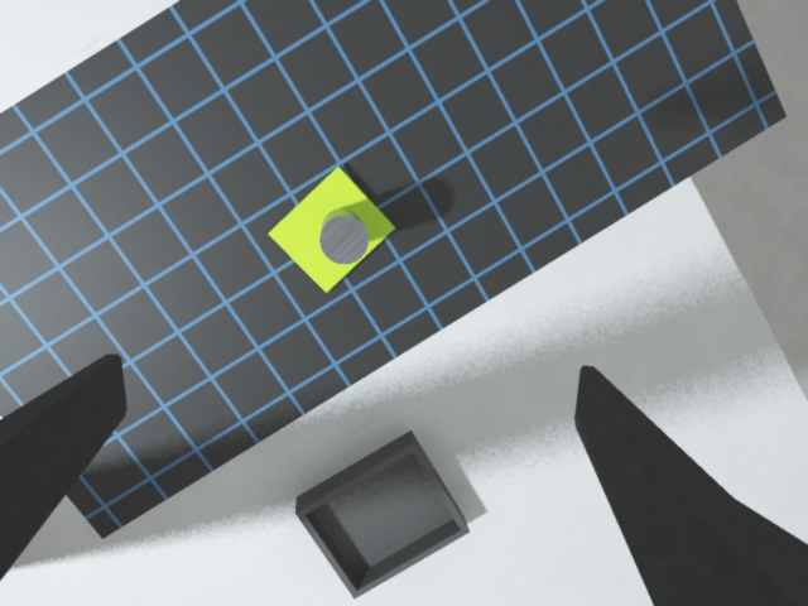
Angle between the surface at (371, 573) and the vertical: 2 deg
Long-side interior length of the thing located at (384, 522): 8.4 cm
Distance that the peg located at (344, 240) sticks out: 6.9 cm
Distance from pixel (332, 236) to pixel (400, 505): 21.7 cm
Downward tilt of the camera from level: 77 deg
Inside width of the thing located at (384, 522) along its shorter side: 6.8 cm
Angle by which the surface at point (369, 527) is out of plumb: 90 deg
